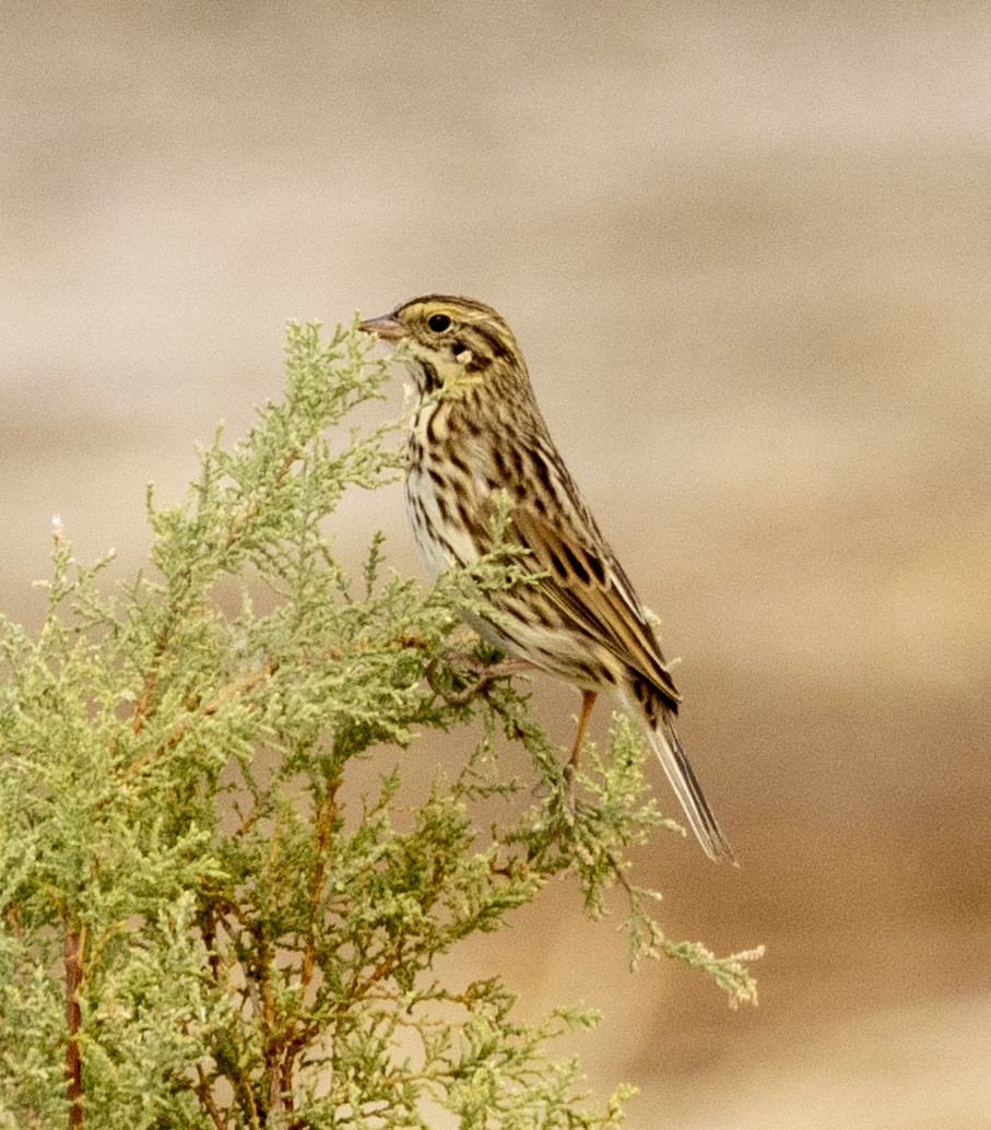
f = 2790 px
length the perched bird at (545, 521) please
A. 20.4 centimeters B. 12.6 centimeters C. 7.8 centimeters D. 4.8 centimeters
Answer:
B. 12.6 centimeters
